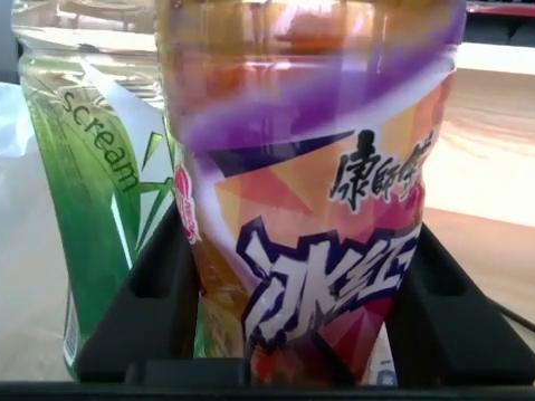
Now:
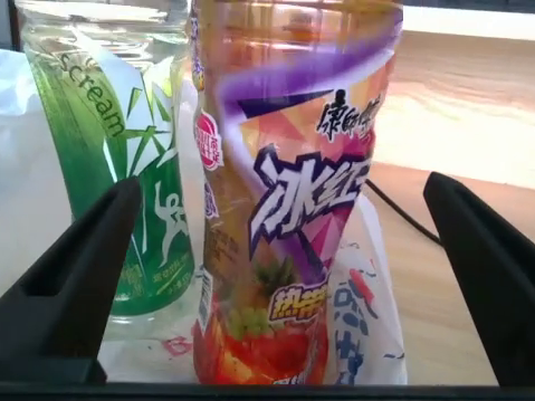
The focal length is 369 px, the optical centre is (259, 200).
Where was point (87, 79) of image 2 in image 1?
[95, 123]
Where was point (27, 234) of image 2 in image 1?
[18, 290]
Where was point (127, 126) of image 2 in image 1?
[142, 179]
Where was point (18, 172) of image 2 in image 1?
[12, 219]
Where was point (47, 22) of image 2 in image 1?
[50, 53]
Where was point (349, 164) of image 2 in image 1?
moved
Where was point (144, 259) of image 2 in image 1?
hidden
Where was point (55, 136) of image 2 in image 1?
[53, 189]
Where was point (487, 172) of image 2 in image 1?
[518, 215]
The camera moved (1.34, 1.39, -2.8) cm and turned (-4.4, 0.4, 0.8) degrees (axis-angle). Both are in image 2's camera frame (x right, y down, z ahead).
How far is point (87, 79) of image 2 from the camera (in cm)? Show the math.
Same point in image 1: (95, 123)
Lens distortion: small
Without the rotation = (95, 123) rotated by (4.4, -0.4, -0.8) degrees = (87, 95)
Shift in y = 95 - 79 = 16 px
Pixels from centre = 95 - 200 = -105 px
Depth = (focal length × move down - pixels from centre × move ahead) / shift = (369 × 1.39 - (-105) × (-2.8)) / 16 = (512.91 - 294) / 16 = 218.91 / 16 = 13.7 cm
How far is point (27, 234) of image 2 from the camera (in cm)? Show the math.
Same point in image 1: (18, 290)
Lens distortion: small
Without the rotation = (18, 290) rotated by (4.4, -0.4, -0.8) degrees = (19, 264)
Shift in y = 264 - 234 = 30 px
Pixels from centre = 264 - 200 = 64 px
Depth = (focal length × move down - pixels from centre × move ahead) / shift = (369 × 1.39 - 64 × (-2.8)) / 30 = (512.91 - (-179.2)) / 30 = 692.11 / 30 = 23.1 cm
